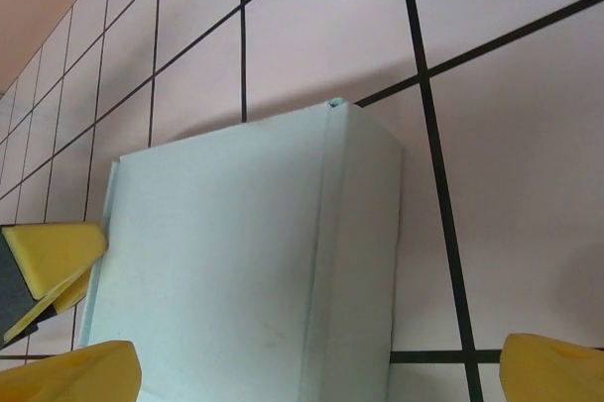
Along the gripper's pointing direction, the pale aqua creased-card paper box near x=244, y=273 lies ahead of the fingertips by 1.6 in.
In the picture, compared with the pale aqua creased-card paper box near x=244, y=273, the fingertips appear lower.
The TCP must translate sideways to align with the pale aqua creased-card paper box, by 0.9 in left.
